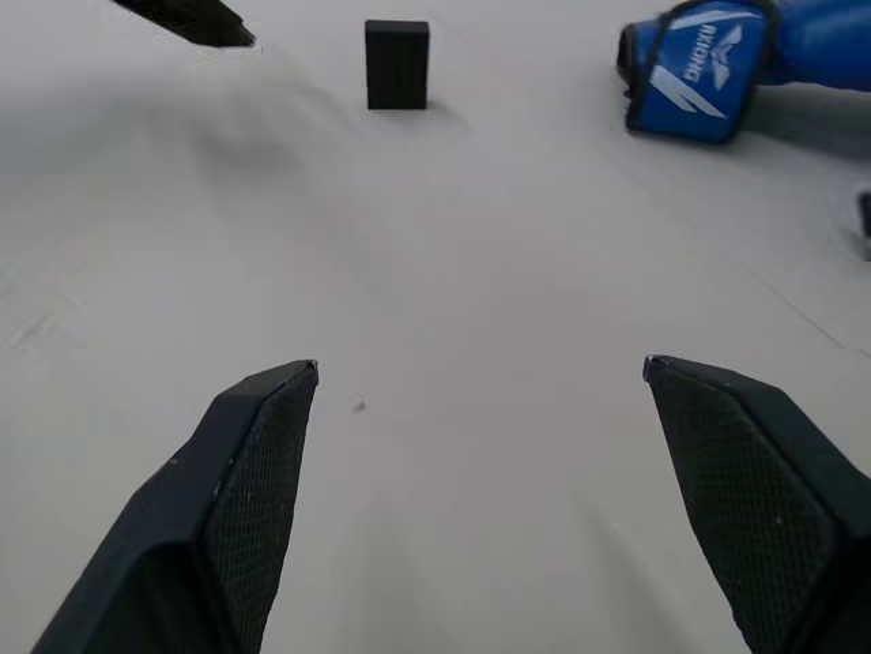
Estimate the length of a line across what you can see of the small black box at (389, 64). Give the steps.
True size ≈ 4.1 cm
Edge pixels: (366, 64), (428, 64)
Apparent size = 428 - 366 = 62 px
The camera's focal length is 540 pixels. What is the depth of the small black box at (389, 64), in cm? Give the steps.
Distance = focal length × true size / apparent size = 540 × 4.1 / 62 = 35.7 cm
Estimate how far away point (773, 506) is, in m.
0.066
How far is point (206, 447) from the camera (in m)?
0.067
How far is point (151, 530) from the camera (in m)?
0.057
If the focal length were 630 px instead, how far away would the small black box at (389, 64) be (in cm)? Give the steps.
Distance = focal length × true size / apparent size = 630 × 4.1 / 62 = 41.7 cm
